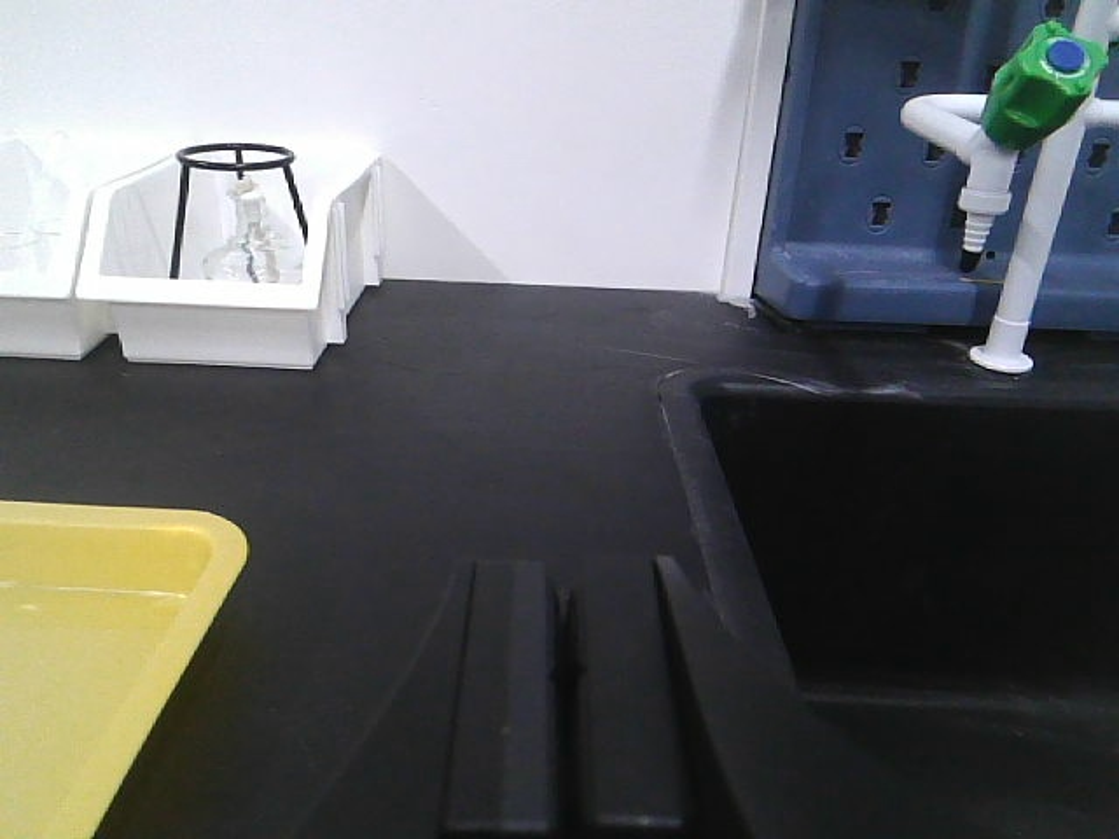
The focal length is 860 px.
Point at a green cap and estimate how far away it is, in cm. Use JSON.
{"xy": [1032, 105], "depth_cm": 41.0}
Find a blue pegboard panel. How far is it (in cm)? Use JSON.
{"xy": [875, 158], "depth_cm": 73.1}
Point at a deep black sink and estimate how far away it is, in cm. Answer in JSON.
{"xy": [910, 544], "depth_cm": 65.6}
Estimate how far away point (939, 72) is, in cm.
70.1
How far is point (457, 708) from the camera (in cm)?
8.5
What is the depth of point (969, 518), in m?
0.651
